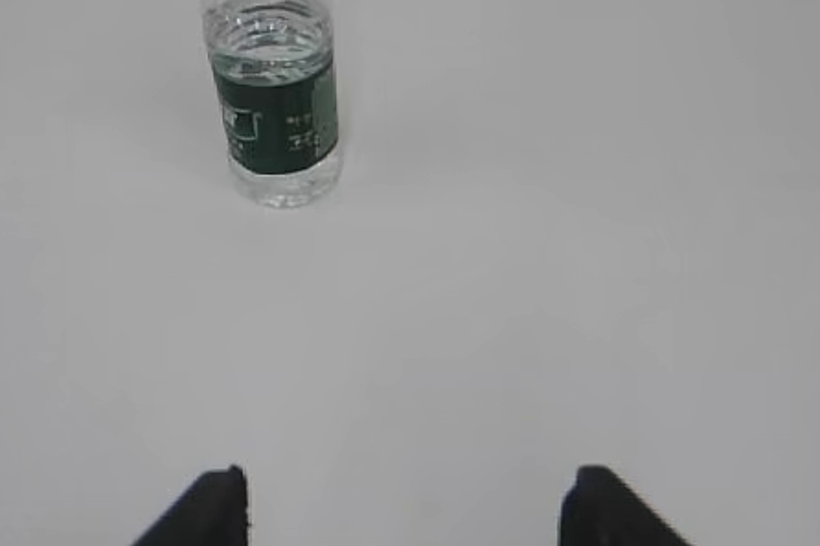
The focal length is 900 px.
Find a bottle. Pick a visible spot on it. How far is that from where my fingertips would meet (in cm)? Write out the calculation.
Where the fingertips would meet: pixel (398, 498), depth ≈ 12.1 cm
Bottle: pixel (271, 76), depth ≈ 40.4 cm
Forward = object depth - fingertip depth = 40.4 - 12.1 = 28.3 cm
Right of the fingertips ≈ -6.0 cm
Down from the fingertips ≈ -13.0 cm
Straight-line distance = √(forward² + right² + down²) = √(28.3² + (-6.0)² + (-13.0)²) = 31.7 cm
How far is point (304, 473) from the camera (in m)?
0.38
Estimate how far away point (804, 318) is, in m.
0.44
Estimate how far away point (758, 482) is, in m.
0.39
